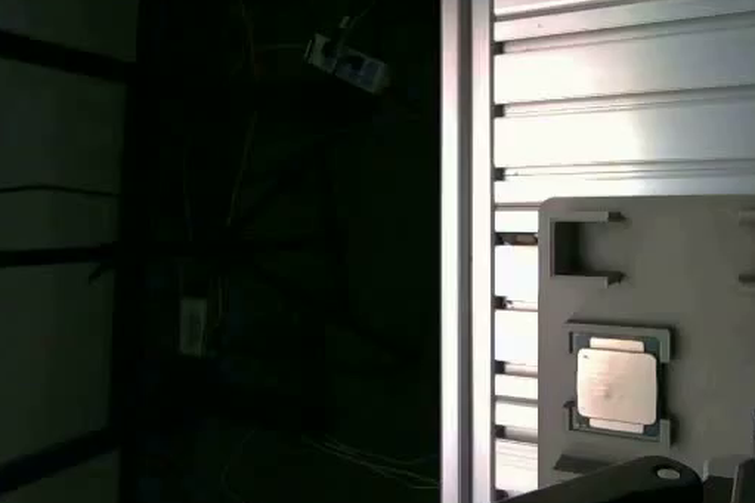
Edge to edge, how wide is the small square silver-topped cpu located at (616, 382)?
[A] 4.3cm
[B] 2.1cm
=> A
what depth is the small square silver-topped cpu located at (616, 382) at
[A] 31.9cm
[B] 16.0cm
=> A
